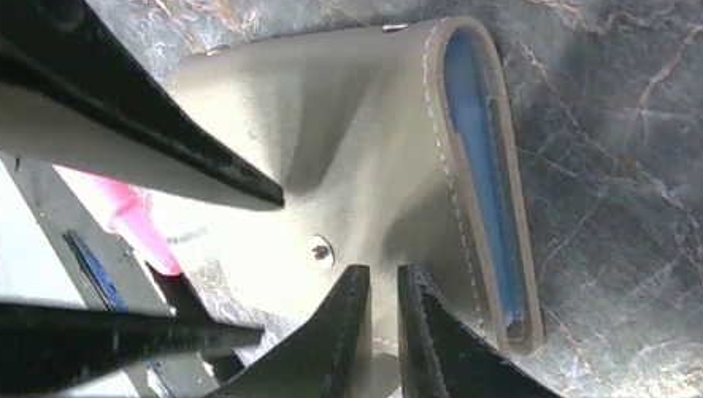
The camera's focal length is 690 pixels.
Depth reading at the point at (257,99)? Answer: 17.6 centimetres
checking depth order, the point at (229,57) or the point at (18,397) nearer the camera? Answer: the point at (18,397)
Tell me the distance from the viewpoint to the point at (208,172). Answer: 14.2 centimetres
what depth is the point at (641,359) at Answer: 12.7 centimetres
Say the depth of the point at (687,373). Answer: 12.0 centimetres
